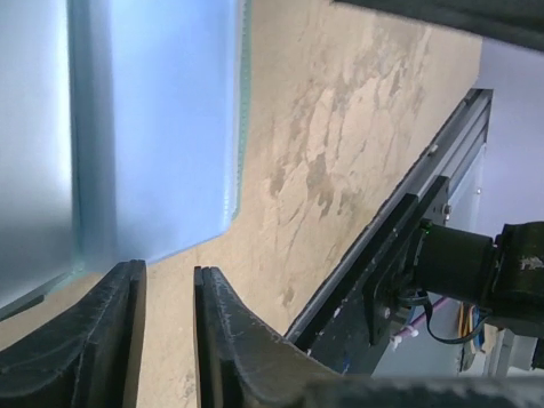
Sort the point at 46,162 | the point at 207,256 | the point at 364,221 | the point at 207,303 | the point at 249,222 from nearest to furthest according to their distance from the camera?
the point at 207,303 → the point at 46,162 → the point at 207,256 → the point at 249,222 → the point at 364,221

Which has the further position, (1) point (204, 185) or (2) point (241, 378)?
(1) point (204, 185)

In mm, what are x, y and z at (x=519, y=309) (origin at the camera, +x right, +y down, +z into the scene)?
(193, 83, 425)

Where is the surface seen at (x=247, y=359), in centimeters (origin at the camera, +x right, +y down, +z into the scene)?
(-0.4, 2.5, 7.9)

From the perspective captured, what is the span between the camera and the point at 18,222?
13.4 cm

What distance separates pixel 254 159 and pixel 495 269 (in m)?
0.294

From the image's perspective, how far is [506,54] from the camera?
65.9 centimetres

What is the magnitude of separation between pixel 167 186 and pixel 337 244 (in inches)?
8.56

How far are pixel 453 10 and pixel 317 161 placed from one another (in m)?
0.188

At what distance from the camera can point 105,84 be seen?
5.24 inches

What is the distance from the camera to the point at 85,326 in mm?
89

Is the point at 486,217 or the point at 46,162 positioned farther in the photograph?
the point at 486,217

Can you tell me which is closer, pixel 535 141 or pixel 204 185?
pixel 204 185

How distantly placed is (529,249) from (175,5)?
381 millimetres

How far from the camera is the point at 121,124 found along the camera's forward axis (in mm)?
140

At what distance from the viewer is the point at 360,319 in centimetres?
42.0

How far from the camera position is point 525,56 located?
65.0cm

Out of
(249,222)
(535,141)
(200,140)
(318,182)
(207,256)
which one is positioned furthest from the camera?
(535,141)

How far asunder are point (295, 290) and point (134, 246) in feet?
0.579

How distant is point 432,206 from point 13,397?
49.5 centimetres

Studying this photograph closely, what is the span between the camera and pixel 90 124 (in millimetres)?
136

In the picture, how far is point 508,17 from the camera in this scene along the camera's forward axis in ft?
0.379

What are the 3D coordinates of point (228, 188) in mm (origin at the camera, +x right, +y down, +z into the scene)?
(-17, -6, 184)
